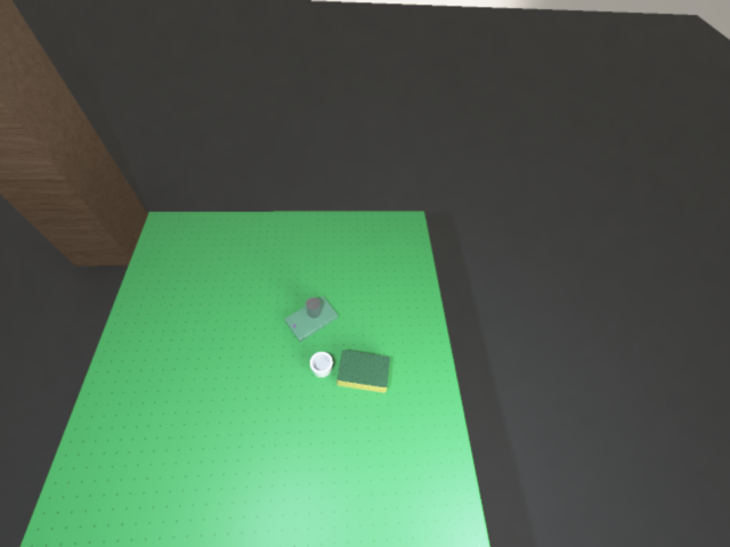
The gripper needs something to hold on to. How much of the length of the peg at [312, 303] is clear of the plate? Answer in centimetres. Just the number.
4
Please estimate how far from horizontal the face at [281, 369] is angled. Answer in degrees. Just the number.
0
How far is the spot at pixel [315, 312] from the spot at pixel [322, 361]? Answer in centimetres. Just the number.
12
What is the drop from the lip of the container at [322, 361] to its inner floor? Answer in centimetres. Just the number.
3
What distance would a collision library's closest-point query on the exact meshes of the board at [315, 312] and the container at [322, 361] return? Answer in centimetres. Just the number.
6
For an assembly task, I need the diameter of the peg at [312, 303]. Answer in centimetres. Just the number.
3
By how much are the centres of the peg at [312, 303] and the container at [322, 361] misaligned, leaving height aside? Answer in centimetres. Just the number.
14
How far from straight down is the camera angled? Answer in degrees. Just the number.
34
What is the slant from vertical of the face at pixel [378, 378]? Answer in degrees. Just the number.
90
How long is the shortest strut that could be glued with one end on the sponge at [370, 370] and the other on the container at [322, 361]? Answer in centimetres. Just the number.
2
